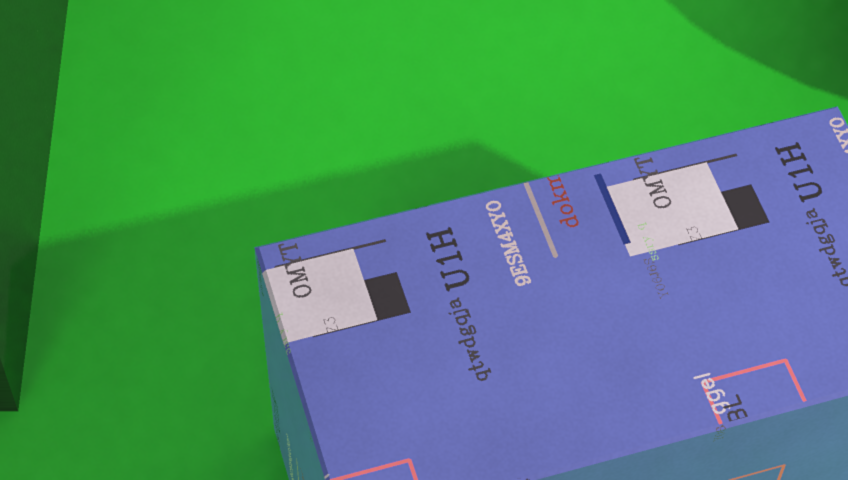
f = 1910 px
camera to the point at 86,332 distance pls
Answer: ~18 in
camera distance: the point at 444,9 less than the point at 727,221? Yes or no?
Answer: no
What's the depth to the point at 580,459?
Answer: ~14 in
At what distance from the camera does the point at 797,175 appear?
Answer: ~15 in
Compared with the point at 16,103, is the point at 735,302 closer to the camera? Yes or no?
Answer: yes
